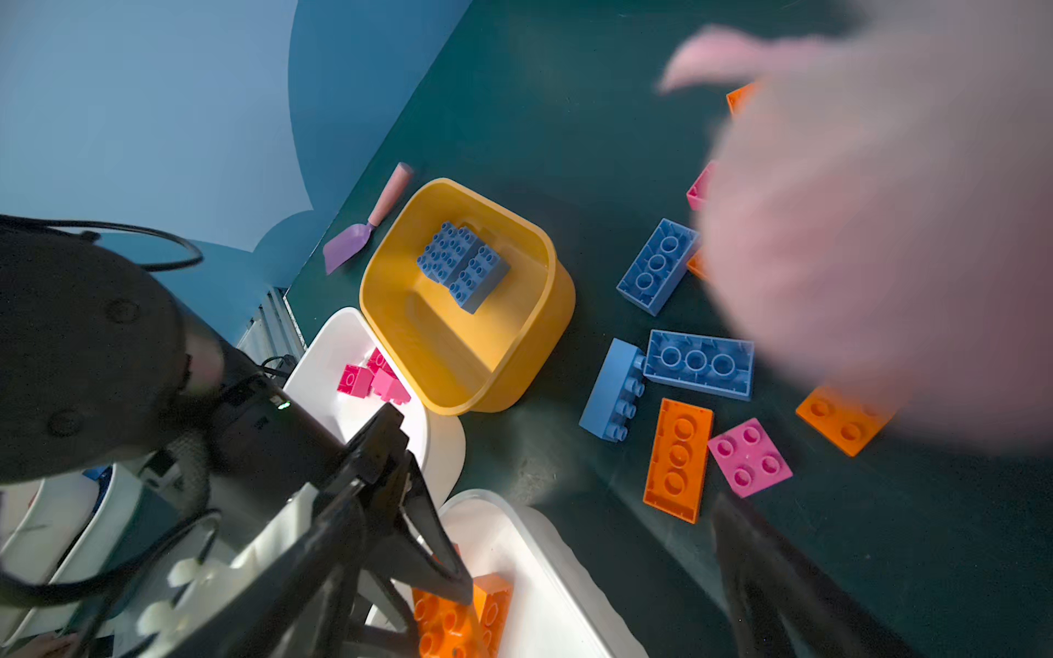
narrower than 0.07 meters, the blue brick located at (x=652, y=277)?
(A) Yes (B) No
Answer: A
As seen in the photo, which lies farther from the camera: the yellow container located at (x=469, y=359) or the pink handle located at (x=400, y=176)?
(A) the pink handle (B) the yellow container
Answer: A
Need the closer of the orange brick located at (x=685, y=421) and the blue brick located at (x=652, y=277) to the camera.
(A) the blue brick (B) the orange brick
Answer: B
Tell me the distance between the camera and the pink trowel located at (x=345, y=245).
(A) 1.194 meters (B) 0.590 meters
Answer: B
